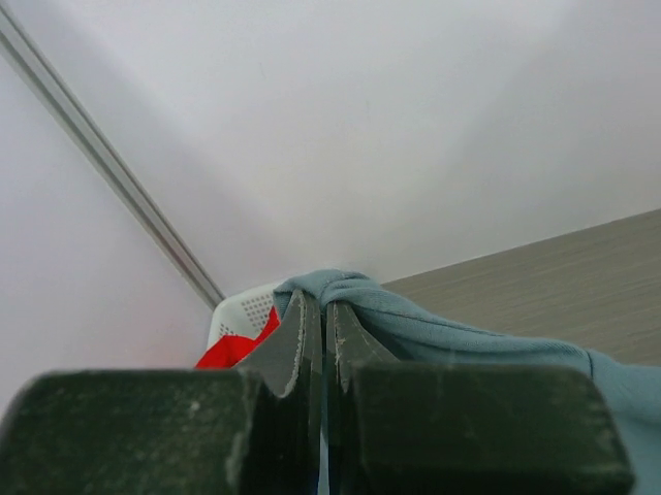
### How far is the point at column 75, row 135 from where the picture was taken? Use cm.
55 cm

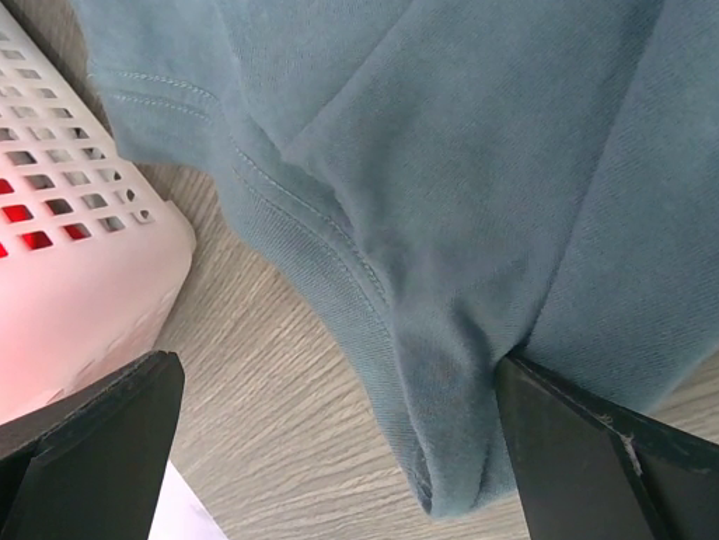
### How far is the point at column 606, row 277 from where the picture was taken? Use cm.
12 cm

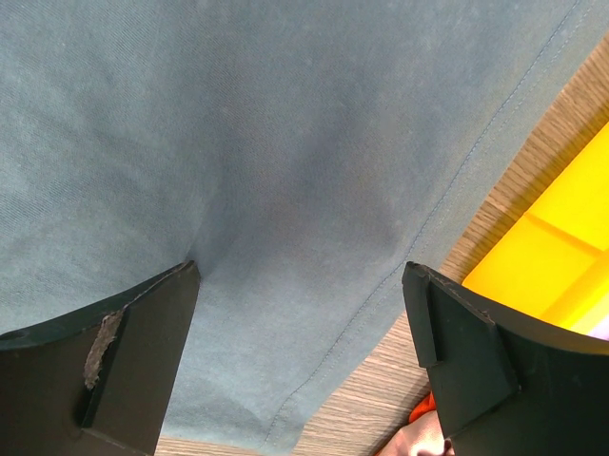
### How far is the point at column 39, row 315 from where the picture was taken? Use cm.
14 cm

